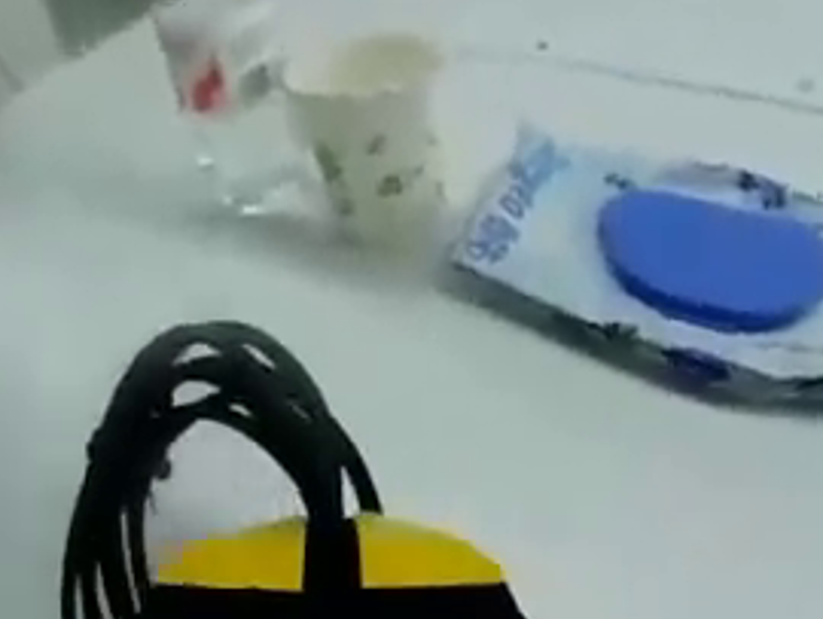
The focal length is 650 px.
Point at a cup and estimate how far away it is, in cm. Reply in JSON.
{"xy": [358, 96], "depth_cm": 24.9}
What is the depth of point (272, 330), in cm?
27.3
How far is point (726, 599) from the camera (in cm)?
13.5
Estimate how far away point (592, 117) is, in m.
0.35
